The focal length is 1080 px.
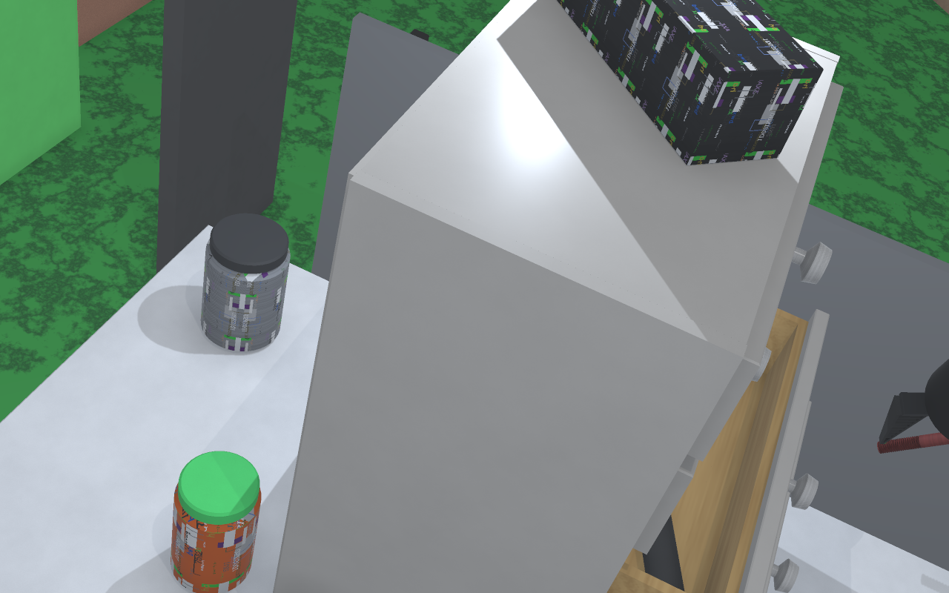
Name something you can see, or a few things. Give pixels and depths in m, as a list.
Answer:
- jar (245, 282): 1.036 m

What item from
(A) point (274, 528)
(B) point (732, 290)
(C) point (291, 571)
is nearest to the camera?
(B) point (732, 290)

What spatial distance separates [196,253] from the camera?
119.8 centimetres

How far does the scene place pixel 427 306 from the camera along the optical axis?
596 millimetres

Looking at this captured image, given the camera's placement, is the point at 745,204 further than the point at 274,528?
No

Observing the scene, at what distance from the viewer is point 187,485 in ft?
2.770

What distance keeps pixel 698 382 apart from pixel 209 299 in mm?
642

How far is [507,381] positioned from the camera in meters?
0.606

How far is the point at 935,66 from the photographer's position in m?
3.956

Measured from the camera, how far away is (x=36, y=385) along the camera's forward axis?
2.075m

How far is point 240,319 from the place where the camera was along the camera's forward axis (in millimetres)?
1071

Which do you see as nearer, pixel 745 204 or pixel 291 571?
pixel 745 204

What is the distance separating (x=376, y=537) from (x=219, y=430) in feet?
1.120

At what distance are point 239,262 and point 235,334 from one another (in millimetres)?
95

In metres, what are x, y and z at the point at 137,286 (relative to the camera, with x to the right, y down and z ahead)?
(-0.722, -0.021, 2.316)

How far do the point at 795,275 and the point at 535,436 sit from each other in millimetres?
854

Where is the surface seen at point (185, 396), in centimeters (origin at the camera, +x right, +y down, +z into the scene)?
(-28.2, 9.7, 105.5)

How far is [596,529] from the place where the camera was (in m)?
0.651
